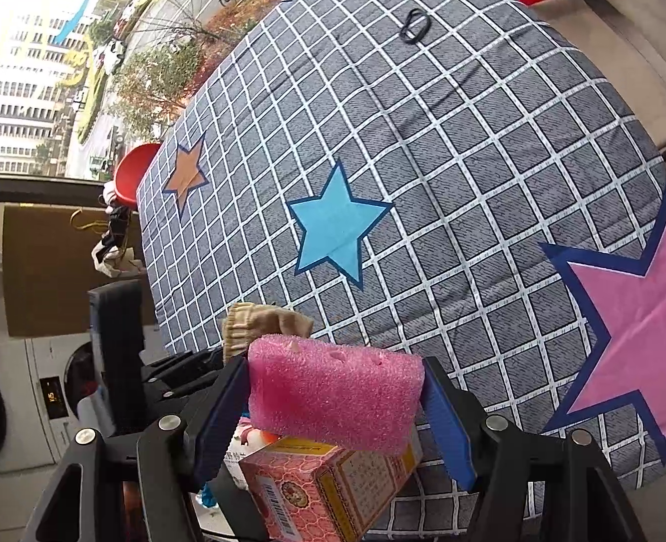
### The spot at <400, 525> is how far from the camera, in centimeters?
25.6 cm.

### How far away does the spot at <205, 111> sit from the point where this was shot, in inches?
18.6 in.

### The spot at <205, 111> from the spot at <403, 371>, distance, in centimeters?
55.5 cm.

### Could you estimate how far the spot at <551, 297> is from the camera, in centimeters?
20.6 cm.

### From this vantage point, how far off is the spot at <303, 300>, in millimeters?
349 mm.

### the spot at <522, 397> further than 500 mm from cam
Nope.

